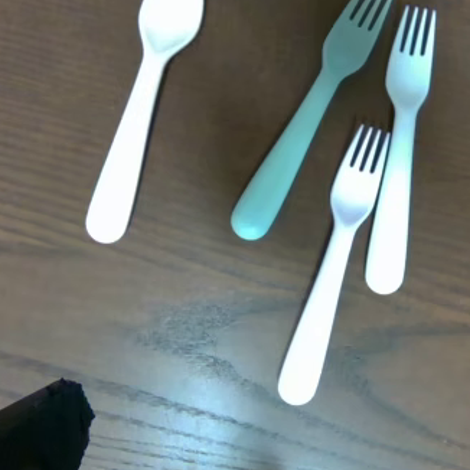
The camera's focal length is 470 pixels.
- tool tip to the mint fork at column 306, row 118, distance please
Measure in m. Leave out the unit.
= 0.199
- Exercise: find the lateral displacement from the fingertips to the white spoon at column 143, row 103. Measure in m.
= left by 0.088
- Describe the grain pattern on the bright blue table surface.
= The surface is brown, not blue; its grain is dark and streaky.
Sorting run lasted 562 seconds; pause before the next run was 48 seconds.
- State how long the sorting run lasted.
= The sorting run lasted 562 seconds.
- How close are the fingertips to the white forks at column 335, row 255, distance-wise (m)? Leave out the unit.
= 0.175
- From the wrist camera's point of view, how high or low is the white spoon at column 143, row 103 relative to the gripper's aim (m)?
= up by 0.027
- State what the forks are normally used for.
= Picking up and eating food
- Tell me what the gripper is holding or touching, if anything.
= The gripper is not visibly holding or touching anything.
